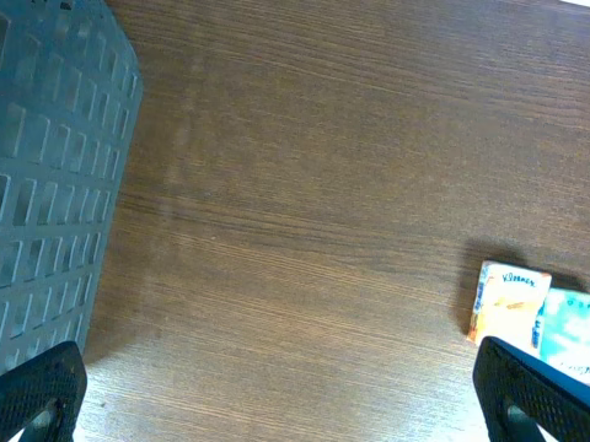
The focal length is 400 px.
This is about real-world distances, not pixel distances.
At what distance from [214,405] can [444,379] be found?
0.725ft

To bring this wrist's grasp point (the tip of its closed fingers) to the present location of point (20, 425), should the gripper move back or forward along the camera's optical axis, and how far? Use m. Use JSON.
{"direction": "back", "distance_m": 0.025}

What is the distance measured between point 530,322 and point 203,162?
33.0 cm

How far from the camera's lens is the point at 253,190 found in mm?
385

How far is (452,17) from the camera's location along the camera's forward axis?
1.265ft

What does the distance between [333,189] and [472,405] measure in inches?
9.55

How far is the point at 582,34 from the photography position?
1.256ft

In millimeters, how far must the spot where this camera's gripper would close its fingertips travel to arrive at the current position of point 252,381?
314

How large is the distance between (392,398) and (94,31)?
38.9cm

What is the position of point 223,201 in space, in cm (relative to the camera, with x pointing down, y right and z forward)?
(-1.8, -7.0, 38.6)

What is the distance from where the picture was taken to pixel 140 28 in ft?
1.28

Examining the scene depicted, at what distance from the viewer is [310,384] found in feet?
1.25

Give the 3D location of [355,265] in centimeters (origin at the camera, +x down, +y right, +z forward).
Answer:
(4.3, 5.7, 38.2)

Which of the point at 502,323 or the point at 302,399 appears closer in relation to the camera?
the point at 502,323

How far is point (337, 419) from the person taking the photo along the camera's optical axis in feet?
1.25

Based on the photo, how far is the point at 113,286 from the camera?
0.39 meters

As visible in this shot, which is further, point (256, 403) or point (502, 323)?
point (256, 403)

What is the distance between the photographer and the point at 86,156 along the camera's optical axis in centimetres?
29.2

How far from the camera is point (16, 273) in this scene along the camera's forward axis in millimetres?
233

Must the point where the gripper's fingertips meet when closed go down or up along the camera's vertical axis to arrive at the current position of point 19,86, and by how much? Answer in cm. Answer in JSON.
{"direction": "up", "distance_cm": 10.1}

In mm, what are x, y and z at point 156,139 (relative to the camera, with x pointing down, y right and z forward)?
(-80, -136, 388)

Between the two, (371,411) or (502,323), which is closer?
(502,323)

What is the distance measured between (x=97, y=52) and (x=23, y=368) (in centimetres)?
25.6

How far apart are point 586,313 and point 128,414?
431 mm

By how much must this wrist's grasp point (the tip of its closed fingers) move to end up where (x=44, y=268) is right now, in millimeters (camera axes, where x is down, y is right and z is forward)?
(-1, -168, 172)
